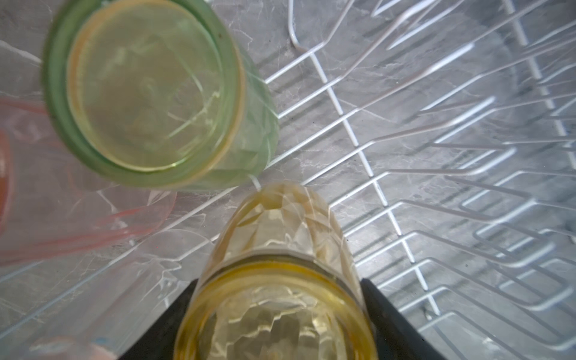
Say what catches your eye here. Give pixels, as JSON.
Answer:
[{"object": "green tumbler", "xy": [149, 90]}, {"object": "yellow tumbler", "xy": [274, 249]}]

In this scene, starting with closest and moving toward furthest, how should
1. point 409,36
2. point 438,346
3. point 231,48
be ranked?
point 231,48 → point 409,36 → point 438,346

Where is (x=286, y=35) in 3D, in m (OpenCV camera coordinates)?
(0.005, -0.112, 0.170)

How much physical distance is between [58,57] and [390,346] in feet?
0.452

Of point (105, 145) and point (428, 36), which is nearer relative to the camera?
point (105, 145)

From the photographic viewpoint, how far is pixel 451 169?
0.598 ft

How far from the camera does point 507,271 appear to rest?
192 mm

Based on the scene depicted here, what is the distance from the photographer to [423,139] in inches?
7.07

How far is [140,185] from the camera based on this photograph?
0.067 metres

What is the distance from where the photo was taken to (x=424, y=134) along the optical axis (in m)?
0.179

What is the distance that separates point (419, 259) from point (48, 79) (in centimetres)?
26.0

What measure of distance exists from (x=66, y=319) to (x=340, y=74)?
12.99 inches

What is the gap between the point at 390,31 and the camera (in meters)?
0.171

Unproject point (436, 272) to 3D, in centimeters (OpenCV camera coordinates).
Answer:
(14.8, 8.5, 19.1)

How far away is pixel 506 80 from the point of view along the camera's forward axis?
0.577 feet

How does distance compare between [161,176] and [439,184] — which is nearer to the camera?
[161,176]

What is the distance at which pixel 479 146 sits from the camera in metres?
0.180

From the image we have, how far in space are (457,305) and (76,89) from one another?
30.4 cm
